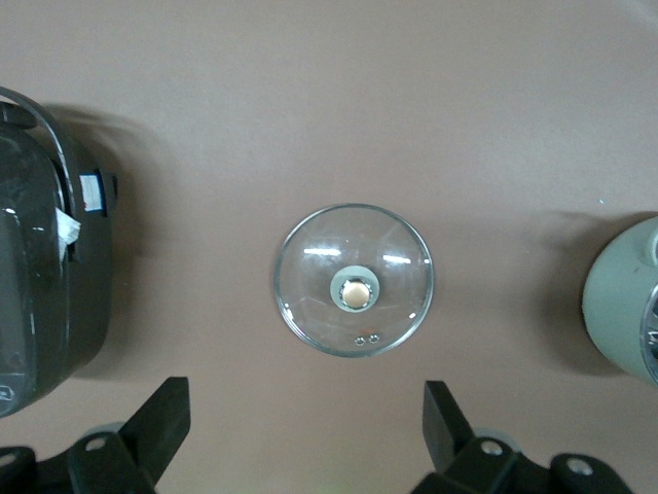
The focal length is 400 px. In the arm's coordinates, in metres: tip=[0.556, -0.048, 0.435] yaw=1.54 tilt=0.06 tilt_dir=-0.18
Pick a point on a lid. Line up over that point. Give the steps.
Lid: pixel (354, 278)
Going straight down, the gripper lands at: (328, 248)
Gap right in the picture ≈ 0.037 m
Gap up in the picture ≈ -0.037 m
Picture right, in the arm's axes = (cos(yaw), sin(yaw)) = (cos(1.54), sin(1.54)) = (0.031, 1.000)
Picture up, in the arm's axes = (-sin(yaw), cos(yaw)) = (-1.000, 0.031)
Move = gap right * picture right + gap up * picture up = 0.037 * (0.031, 1.000) + (-0.037) * (-1.000, 0.031) = (0.038, 0.036) m
Goal = tip + move = (0.556, -0.048) + (0.038, 0.036) = (0.594, -0.012) m
Length of the move = sqrt(0.038^2 + 0.036^2) = 0.052 m
Lined up already (within 0.02 m)? 0.052 >= 0.02, so no
